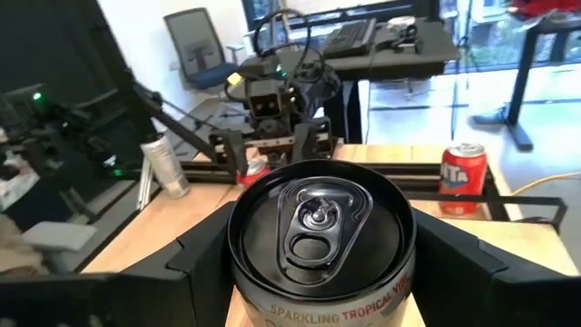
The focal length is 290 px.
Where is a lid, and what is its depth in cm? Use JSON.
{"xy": [321, 240], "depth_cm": 8.5}
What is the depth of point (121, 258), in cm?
57.2
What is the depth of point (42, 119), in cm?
68.5
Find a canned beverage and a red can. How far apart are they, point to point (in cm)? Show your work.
Canned beverage: pixel (158, 149), depth ~ 63.9 cm
Red can: pixel (463, 171), depth ~ 45.7 cm
Difference across the image ~ 56.4 cm
Depth difference = 63.9 - 45.7 = 18.2 cm
Distance = sqrt(difference across the image**2 + depth difference**2) = sqrt(56.4**2 + 18.2**2) = 59.3 cm
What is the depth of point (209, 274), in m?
0.072
